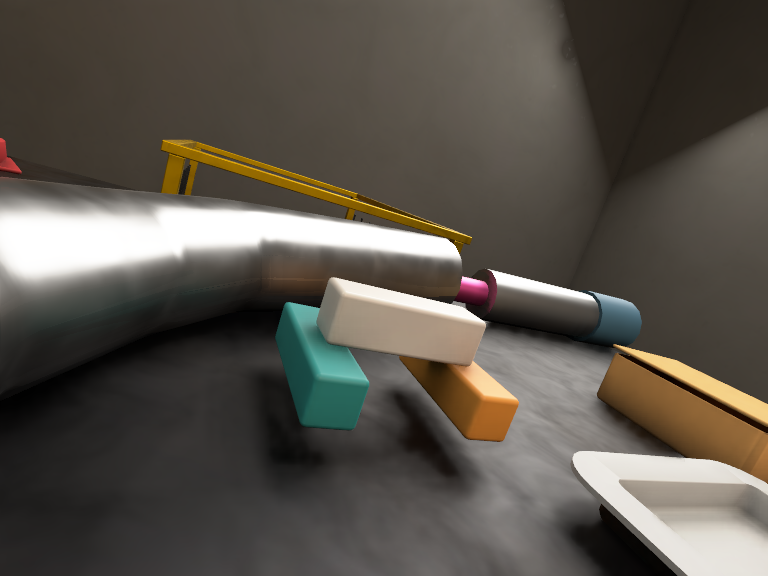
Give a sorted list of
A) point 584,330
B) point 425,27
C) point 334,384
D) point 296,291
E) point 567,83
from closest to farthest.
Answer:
point 334,384
point 296,291
point 584,330
point 425,27
point 567,83

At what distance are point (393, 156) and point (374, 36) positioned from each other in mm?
681

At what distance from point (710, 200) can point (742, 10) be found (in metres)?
1.284

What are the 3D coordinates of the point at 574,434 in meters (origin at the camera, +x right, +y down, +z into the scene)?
(0.189, 0.145, 0.429)

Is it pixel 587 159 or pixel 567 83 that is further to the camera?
pixel 587 159

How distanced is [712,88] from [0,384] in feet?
12.659

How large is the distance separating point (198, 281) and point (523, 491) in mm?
278

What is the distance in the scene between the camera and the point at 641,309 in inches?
119.18

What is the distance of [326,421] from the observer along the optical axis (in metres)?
0.259

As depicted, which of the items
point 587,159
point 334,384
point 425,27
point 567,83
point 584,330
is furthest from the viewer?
point 587,159

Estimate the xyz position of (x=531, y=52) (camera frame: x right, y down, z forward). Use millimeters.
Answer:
(981, -1567, 2883)

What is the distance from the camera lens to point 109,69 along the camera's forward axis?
214.6 centimetres

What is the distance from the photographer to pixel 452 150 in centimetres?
290.2

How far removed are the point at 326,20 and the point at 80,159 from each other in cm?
149.8

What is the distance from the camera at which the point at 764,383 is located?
232.5cm

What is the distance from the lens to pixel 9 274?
172 millimetres

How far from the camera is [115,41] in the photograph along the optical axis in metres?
2.121

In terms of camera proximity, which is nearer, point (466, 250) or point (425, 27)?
point (425, 27)

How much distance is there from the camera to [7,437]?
0.675ft

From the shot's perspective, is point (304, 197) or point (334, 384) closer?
point (334, 384)

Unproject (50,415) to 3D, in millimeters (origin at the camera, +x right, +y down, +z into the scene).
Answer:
(-176, 67, 228)

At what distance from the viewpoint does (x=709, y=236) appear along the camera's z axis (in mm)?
2727

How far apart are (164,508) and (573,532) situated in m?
0.240
